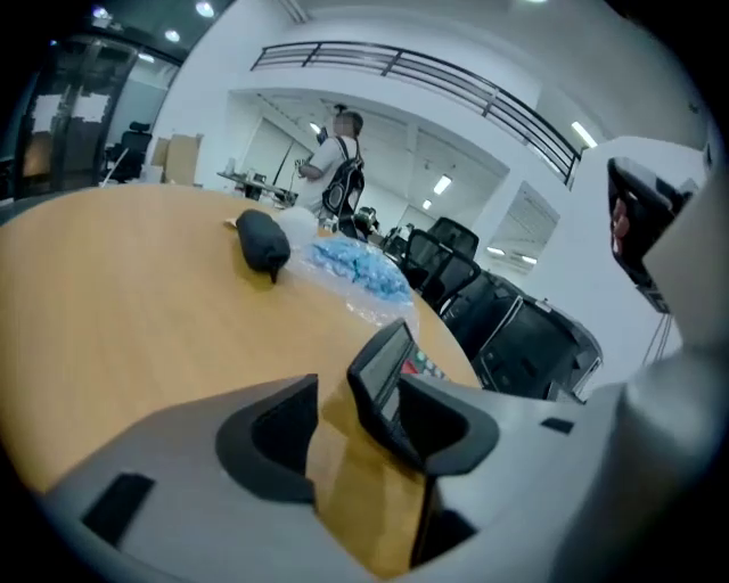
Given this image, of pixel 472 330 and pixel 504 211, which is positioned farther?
pixel 504 211

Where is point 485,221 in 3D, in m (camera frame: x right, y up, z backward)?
(1.419, 0.815, -1.687)

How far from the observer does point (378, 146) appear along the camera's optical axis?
308.3 centimetres

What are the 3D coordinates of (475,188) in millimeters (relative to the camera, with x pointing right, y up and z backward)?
(2162, 2001, -2712)

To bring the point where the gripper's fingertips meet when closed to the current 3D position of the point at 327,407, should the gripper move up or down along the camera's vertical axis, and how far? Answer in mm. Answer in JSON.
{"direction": "down", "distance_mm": 33}

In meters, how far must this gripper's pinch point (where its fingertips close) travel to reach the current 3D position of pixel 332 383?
0.047

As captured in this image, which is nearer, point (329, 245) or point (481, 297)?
point (329, 245)

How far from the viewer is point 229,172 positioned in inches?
50.19

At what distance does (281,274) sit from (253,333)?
0.117 m

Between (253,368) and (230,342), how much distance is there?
29 millimetres

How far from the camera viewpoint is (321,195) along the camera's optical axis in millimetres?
1083

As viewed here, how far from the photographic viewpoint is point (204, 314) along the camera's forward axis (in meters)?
0.112

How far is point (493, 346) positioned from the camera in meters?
0.910

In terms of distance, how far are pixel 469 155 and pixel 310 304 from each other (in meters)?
3.153

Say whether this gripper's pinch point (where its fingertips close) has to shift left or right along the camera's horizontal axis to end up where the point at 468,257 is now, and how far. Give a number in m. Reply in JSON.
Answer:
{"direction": "right", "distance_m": 0.597}

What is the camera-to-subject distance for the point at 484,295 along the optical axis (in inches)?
50.54

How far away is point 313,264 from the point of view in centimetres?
28.0

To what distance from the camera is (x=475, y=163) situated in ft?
6.691

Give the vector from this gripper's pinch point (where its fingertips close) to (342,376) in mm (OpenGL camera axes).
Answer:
(-28, -23, -32)

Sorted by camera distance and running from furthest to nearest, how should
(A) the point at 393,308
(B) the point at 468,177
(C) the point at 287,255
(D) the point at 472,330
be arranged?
(B) the point at 468,177, (D) the point at 472,330, (A) the point at 393,308, (C) the point at 287,255

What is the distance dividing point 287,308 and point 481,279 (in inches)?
64.65

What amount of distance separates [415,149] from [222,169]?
155.48 inches

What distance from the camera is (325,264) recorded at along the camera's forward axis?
0.956 feet

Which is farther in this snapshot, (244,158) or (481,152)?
(244,158)

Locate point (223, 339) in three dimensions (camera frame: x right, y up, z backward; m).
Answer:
(-0.108, -0.038, -0.107)

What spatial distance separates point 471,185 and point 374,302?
378.1 centimetres

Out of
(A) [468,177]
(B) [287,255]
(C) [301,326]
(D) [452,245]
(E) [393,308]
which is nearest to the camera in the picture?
(C) [301,326]
